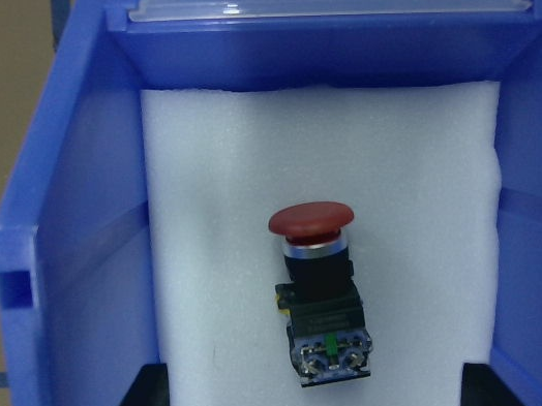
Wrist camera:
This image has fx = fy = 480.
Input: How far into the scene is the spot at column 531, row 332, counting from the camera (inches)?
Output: 8.5 in
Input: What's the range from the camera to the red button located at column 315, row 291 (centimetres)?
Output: 21.1 cm
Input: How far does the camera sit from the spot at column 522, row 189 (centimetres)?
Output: 21.6 cm
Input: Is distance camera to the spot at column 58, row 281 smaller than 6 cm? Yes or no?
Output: No
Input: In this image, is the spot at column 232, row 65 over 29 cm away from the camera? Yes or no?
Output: No
